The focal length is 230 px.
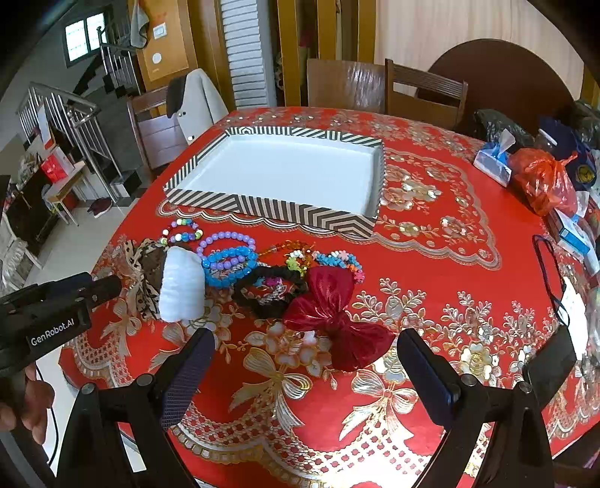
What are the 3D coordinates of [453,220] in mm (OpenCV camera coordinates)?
(234, -71, 299)

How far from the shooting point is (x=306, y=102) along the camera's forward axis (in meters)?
0.96

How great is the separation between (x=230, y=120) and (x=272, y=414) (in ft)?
2.27

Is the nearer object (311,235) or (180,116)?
(311,235)

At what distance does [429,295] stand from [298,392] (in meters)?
0.17

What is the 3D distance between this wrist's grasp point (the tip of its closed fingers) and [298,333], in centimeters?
9.4

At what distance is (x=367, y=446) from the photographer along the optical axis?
15.3cm

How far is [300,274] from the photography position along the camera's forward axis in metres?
0.23

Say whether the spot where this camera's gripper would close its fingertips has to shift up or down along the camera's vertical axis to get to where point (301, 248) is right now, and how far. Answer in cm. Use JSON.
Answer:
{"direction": "up", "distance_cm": 5.7}

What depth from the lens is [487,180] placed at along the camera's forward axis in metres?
0.38

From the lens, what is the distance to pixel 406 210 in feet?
1.01

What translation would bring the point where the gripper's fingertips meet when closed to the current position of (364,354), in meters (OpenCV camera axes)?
(0.053, 0.041, 0.060)

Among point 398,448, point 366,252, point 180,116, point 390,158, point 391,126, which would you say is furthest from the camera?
point 180,116

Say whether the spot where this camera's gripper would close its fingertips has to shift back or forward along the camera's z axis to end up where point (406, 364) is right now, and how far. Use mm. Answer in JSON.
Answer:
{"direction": "back", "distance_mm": 32}

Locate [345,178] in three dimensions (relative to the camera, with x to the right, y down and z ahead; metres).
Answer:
(0.070, -0.142, 0.349)

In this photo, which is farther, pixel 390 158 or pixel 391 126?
pixel 391 126

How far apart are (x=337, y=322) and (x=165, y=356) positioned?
184 mm

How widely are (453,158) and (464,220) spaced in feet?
0.78

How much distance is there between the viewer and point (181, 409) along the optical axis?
0.07m

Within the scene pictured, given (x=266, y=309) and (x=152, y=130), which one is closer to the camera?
(x=266, y=309)

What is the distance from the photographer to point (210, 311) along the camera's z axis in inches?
9.17

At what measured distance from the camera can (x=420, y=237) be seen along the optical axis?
0.28 meters

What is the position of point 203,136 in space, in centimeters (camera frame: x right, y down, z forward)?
(-26.1, -34.1, 50.1)

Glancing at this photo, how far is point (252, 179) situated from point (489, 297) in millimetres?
394

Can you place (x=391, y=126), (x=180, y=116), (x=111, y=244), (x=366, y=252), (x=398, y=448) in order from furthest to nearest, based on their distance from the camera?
(x=180, y=116)
(x=391, y=126)
(x=111, y=244)
(x=366, y=252)
(x=398, y=448)

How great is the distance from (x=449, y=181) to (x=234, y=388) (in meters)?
0.48

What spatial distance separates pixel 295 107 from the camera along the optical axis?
580mm
